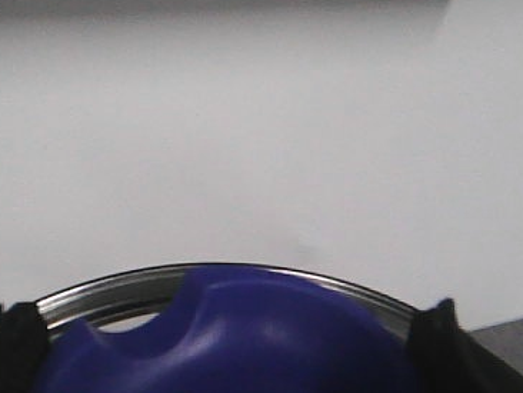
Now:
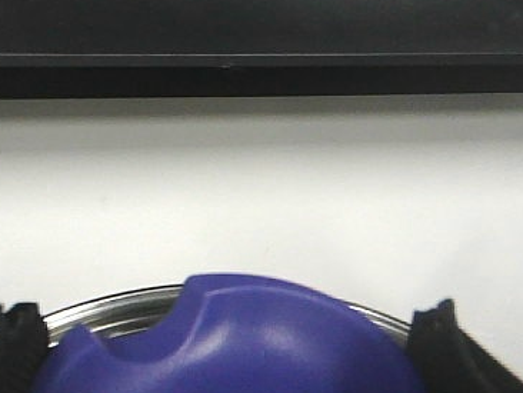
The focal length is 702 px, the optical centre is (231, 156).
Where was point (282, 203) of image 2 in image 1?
[56, 88]
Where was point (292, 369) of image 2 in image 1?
moved
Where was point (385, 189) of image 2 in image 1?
[182, 67]
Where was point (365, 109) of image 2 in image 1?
out of view
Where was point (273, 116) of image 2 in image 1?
out of view
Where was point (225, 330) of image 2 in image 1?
moved
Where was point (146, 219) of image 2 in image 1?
out of view
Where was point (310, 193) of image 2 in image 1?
[92, 75]
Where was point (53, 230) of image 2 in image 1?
out of view
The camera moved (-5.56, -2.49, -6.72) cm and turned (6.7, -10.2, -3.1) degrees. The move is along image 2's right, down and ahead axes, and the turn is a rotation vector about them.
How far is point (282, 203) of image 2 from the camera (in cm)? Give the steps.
Match in image 1: (56, 88)
Lens distortion: small
Corrected for the turn = (56, 88) rotated by (-6.7, 10.2, 3.1) degrees = (187, 165)
Disparity in x = 187 − 282 = -95 px
Pixels from centre = 187 − 231 = -44 px
Depth = (focal length × move right − pixels from centre × move ahead) ÷ disparity = (702 × (-5.56) − (-44) × (-6.72)) ÷ (-95) = (-3903.12 − 295.68) ÷ (-95) = -4198.8 ÷ (-95) = 44.2 cm
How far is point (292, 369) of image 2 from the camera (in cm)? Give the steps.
Match in image 1: it moved, so can't triangulate
Depth by eye ≈ 11.6 cm
